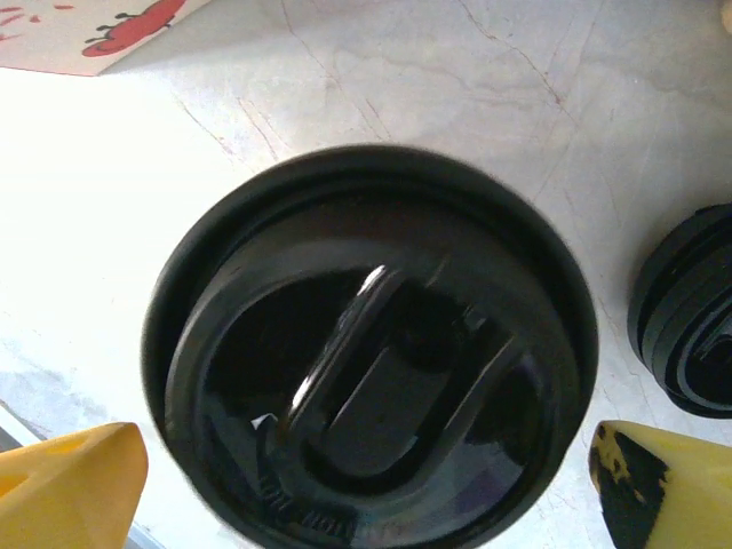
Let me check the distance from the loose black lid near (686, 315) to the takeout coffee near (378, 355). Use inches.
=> Approximately 5 inches.
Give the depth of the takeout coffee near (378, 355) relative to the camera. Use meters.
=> 0.08 meters or so.
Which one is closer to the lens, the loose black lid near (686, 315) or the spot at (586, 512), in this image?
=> Closer: the loose black lid near (686, 315)
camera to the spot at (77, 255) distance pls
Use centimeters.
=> It's roughly 19 centimeters from the lens.
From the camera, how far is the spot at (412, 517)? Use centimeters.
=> I'd say 9 centimeters.
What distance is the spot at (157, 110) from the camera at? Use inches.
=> The camera is 7 inches from the spot at (157, 110).
